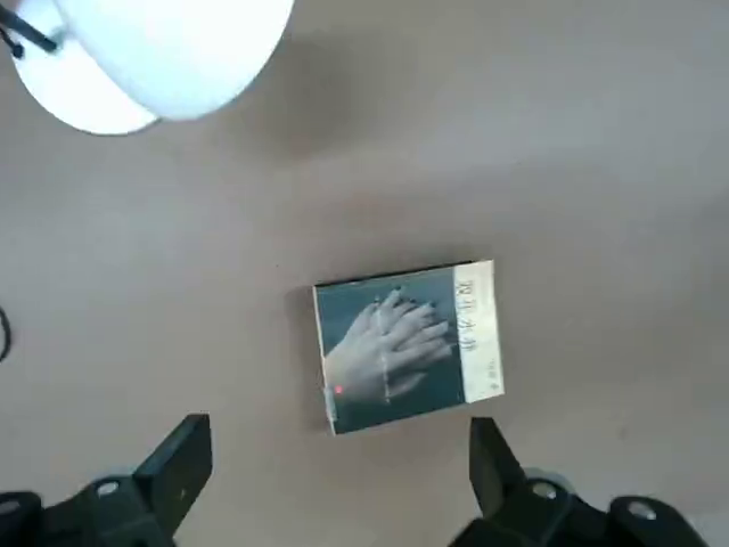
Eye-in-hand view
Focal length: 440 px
Q1. What left-right shift would put the TCP in line with the book at (404,347)?
A: left: 4.5 cm B: right: 4.5 cm
A1. B

Q2. Give the along-axis distance from the fingertip plane to the book at (404,347).
A: 8.1 cm B: 16.4 cm C: 33.5 cm
A2. C

